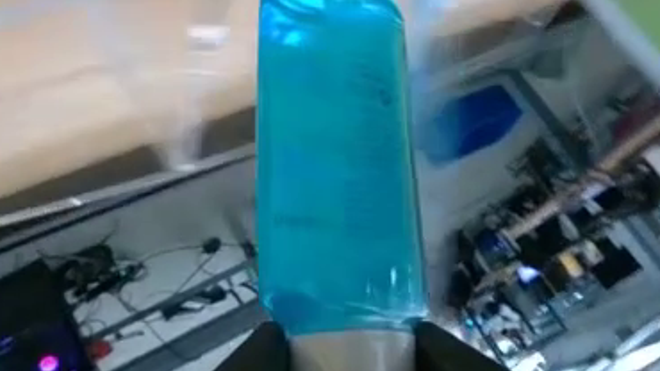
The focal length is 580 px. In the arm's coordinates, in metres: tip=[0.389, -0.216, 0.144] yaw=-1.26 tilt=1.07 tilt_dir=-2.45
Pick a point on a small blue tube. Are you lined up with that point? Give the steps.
Small blue tube: pixel (332, 156)
Spot straight below the gripper: above the image
Offset right in the image: about 0.013 m
Offset up in the image: about 0.021 m (measured parallel to the ground, though from here the point appears below the landing spot)
Image right, in the arm's axes = (cos(yaw), sin(yaw)) = (cos(-1.26), sin(-1.26)) = (0.306, -0.952)
Image up, in the arm's axes = (-sin(yaw), cos(yaw)) = (0.952, 0.306)
Move = offset right * image right + offset up * image up = 0.013 * (0.306, -0.952) + 0.021 * (0.952, 0.306) = (0.024, -0.006) m
New position = tip + move = (0.389, -0.216) + (0.024, -0.006) = (0.413, -0.222) m
Distance to move = sqrt(0.024^2 + (-0.006)^2) = 0.025 m
Lined up (within 0.02 m)? 0.025 >= 0.02, so no
